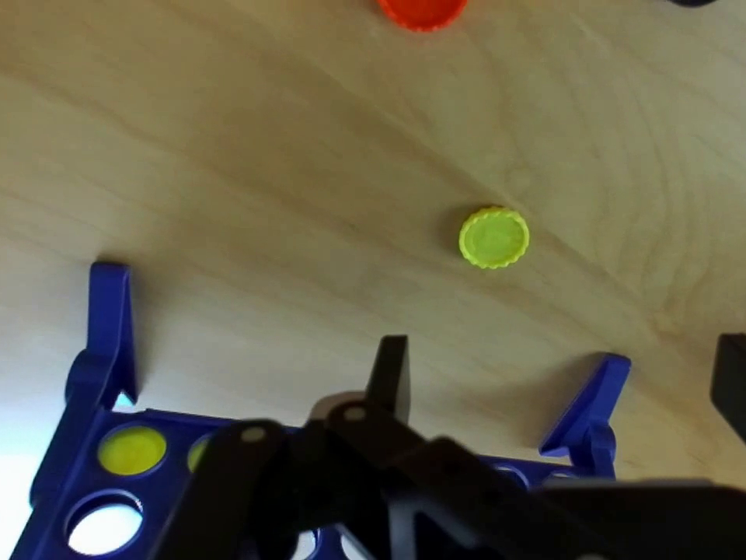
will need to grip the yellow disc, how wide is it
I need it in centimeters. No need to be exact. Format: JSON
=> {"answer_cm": 3}
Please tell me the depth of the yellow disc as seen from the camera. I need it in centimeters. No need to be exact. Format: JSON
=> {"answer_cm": 26}
